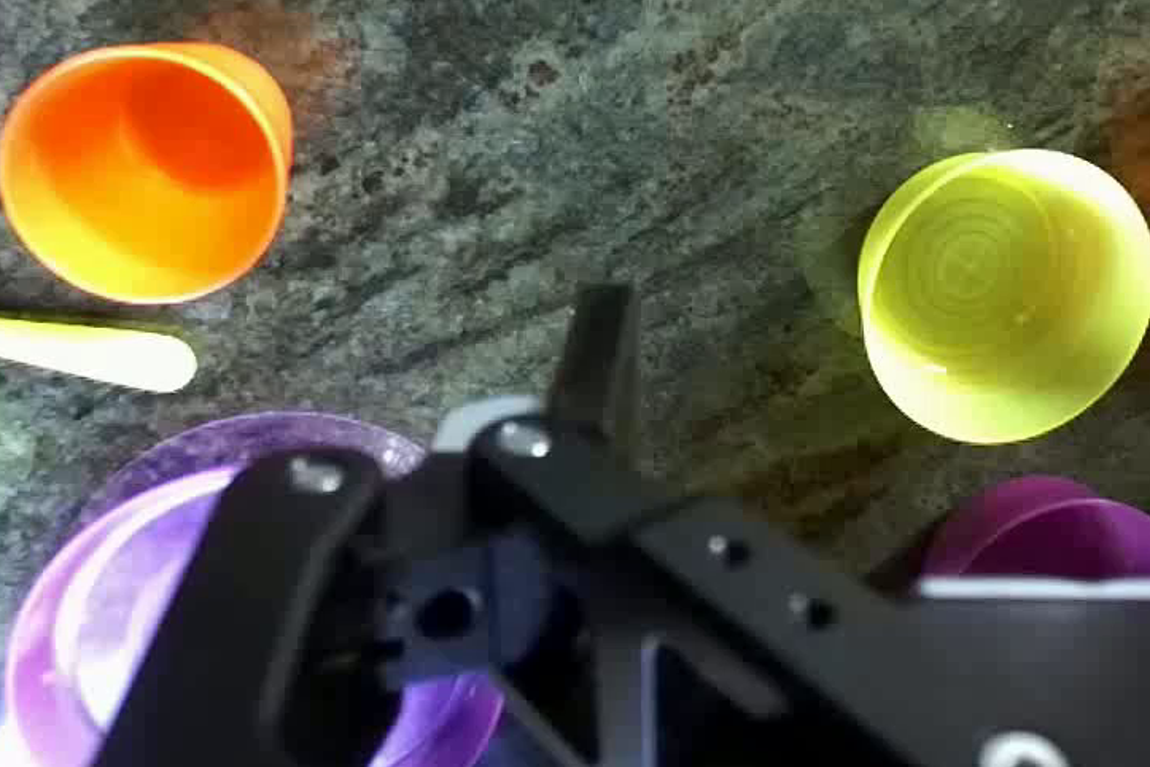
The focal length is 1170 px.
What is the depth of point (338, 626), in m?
0.092
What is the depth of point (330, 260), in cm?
44.1
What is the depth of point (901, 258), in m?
0.485
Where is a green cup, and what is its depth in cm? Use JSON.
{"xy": [1010, 249], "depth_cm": 49.3}
